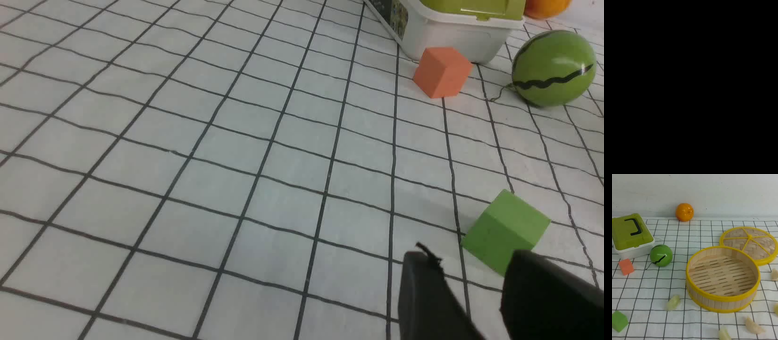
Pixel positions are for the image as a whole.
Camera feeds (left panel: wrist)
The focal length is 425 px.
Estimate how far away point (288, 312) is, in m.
0.224
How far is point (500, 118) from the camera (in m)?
0.426
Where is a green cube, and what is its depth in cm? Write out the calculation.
Pixel: (505, 232)
Opposite edges: (483, 262), (527, 203)
Span in the image = √((527 - 483)² + (262 - 203)²) = 74 px
Physical span ≈ 4.7 cm
Distance from the camera = focal length · physical span / span in the image = 425 · 4.7 / 74 = 27.0 cm
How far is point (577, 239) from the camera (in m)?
0.317
